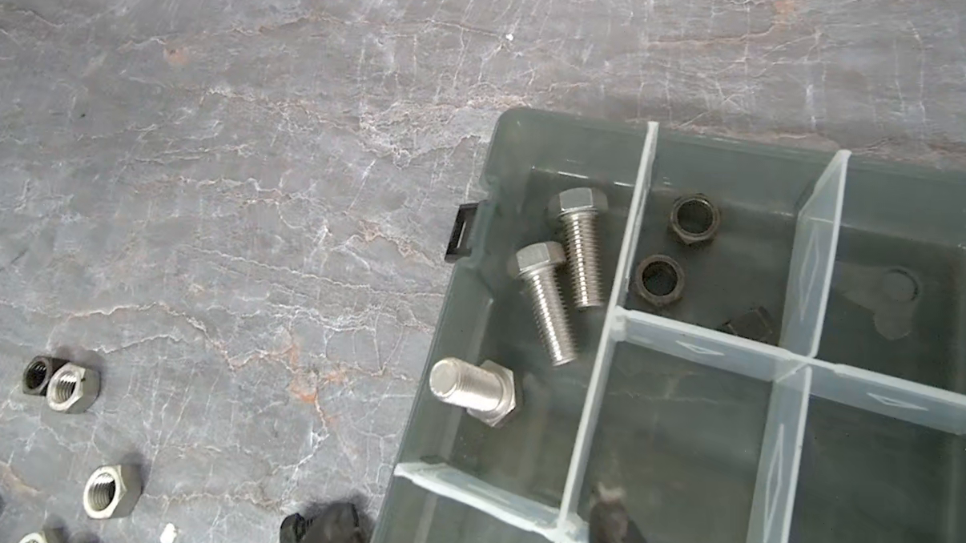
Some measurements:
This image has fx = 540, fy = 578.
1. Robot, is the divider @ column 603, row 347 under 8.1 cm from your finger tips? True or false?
false
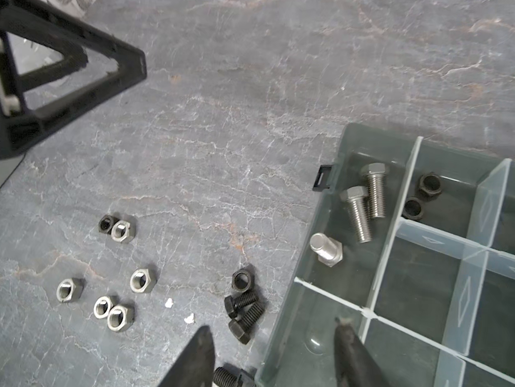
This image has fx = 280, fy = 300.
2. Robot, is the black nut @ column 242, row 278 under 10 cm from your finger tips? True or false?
false
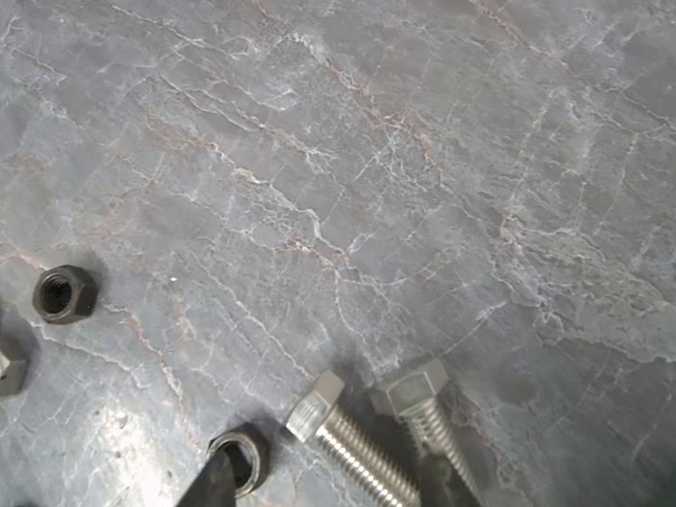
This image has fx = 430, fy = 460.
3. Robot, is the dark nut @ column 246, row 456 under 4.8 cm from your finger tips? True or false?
false
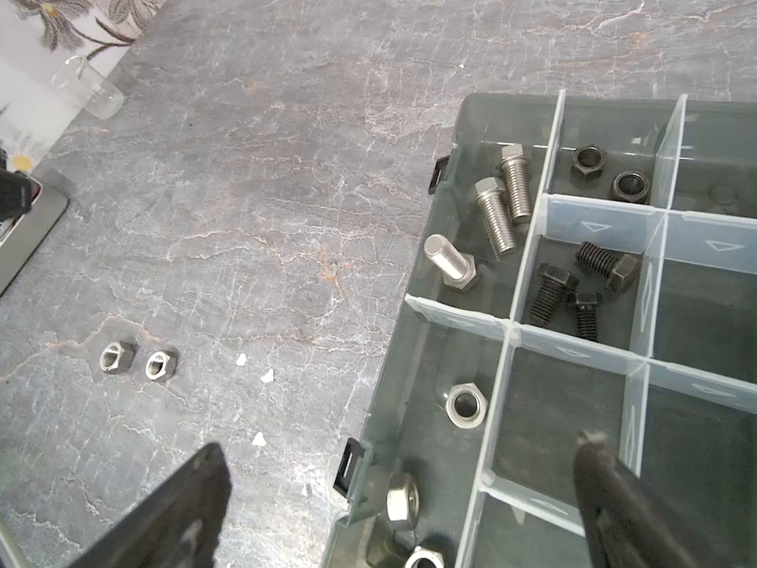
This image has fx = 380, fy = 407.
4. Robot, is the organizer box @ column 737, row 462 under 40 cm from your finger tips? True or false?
true
